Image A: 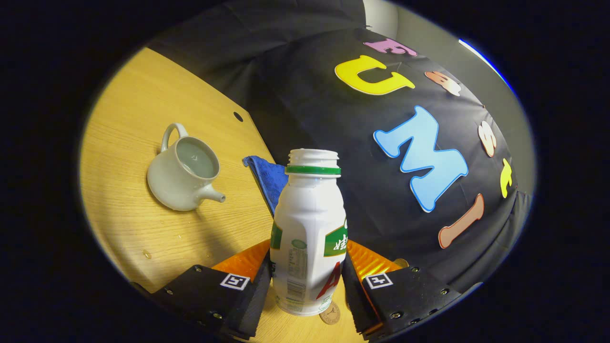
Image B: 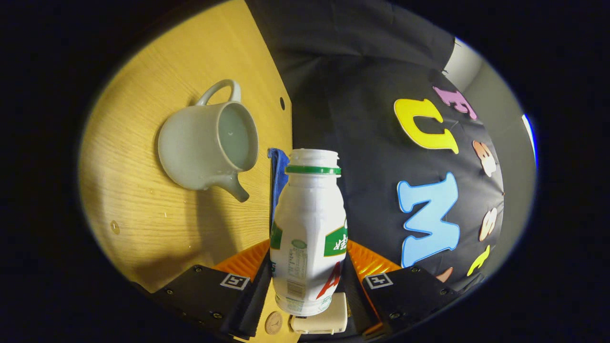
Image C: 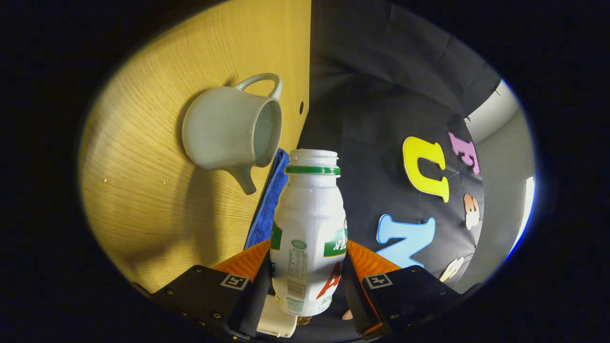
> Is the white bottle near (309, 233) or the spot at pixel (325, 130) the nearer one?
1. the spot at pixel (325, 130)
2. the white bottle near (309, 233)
2.
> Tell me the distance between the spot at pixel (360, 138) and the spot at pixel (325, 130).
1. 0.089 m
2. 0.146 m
2.
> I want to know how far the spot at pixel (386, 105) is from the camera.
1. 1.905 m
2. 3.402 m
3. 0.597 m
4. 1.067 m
3.
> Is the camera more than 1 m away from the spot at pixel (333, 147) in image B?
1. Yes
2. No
2.
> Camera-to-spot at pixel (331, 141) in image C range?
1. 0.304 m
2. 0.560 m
2.
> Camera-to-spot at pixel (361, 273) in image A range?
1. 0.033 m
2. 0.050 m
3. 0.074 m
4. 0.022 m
3.
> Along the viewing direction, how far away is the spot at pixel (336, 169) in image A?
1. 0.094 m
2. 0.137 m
1.
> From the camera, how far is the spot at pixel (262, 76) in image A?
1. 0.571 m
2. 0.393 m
1.
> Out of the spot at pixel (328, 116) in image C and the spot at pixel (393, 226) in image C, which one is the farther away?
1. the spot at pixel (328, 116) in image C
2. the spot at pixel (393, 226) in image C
1.
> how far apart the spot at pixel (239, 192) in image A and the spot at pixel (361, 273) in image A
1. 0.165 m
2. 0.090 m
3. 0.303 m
3.
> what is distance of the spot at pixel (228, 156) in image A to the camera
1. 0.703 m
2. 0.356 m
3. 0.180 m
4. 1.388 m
2.
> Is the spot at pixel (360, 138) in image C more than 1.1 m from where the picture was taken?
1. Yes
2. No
2.
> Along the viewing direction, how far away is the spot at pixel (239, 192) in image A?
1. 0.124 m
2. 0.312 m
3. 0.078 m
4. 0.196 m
2.
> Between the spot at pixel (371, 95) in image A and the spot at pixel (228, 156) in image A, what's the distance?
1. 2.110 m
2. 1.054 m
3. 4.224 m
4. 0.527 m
4.
